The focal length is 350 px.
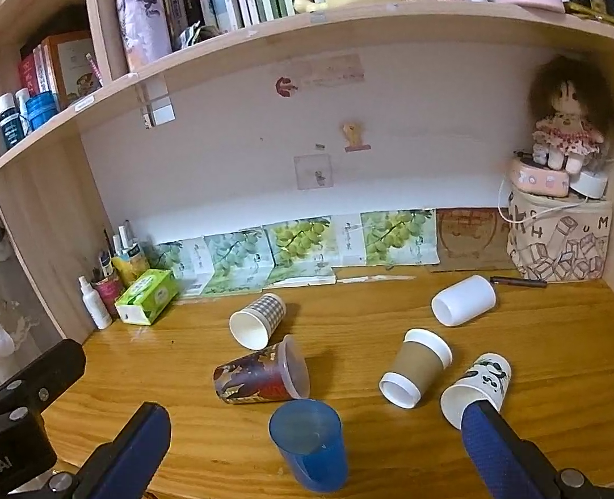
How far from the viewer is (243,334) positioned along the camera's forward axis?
1.802 ft

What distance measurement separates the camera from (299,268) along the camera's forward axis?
2.514ft

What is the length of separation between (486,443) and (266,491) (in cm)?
33.1

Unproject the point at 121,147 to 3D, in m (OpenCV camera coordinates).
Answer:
(-0.434, -0.253, 0.724)

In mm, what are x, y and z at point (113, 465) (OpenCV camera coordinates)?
(-52, 54, 68)

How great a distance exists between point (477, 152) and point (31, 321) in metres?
1.001

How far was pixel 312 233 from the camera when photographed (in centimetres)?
75.1

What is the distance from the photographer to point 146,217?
800 mm

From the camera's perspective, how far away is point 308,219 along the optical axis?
2.422 feet

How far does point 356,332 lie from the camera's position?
54.1 cm

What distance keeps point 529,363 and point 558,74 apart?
50.4 cm

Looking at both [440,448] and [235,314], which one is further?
[235,314]

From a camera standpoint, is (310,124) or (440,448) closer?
(440,448)

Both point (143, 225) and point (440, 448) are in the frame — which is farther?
point (143, 225)

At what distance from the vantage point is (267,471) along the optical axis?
34.6cm

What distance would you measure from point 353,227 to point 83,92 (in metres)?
0.658

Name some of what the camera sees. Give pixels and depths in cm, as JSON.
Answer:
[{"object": "brown sleeved cup", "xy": [417, 369], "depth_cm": 37.9}, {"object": "white printed cup", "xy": [478, 389], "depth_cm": 31.3}, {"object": "blue plastic cup", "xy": [311, 444], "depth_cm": 26.9}, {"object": "green tissue box", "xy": [146, 295], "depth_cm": 67.3}, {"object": "printed bag", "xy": [562, 240], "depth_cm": 50.5}, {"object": "doll", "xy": [568, 129], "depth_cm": 45.6}]

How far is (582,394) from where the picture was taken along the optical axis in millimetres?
324
